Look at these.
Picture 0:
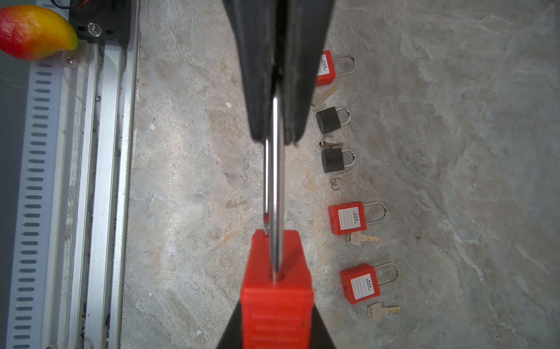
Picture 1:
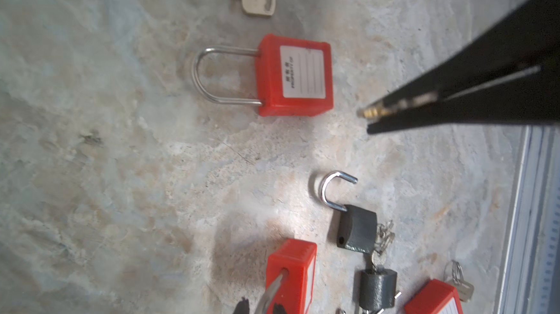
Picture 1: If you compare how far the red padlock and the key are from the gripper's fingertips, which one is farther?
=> key
